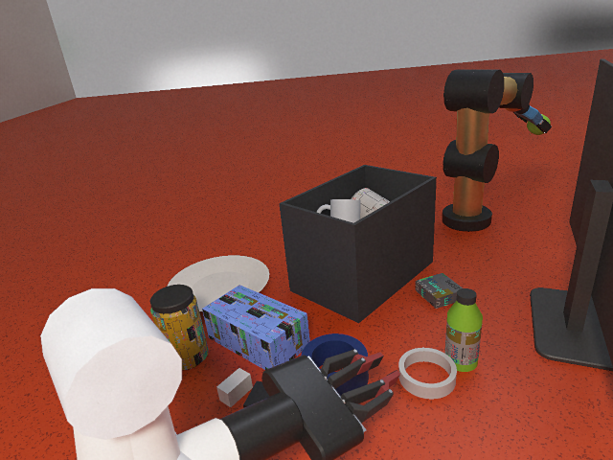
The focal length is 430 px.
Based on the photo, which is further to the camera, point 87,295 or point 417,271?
point 417,271

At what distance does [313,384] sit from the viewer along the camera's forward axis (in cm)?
48.9

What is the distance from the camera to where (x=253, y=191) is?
164.7 cm

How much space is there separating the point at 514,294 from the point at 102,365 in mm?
865

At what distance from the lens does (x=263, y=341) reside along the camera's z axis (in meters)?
0.75

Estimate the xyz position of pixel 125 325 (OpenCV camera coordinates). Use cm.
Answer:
(-12.1, 6.4, 29.1)

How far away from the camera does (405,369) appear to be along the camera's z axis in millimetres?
754

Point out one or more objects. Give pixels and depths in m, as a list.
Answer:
- box (438, 289): 0.914 m
- plate (221, 277): 1.083 m
- jar (180, 323): 0.754 m

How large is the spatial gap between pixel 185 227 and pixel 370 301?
2.426 feet

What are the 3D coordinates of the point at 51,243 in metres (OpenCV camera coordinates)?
(-0.807, 0.044, 1.371)

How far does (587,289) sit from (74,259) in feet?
4.16

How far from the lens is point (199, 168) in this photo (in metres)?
1.99

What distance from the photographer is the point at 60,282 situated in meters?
1.14

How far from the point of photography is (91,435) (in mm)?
279

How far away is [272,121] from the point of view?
2.82m

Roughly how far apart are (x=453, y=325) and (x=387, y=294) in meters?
0.24

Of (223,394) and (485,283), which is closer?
(223,394)

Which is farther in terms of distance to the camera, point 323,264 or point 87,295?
point 323,264
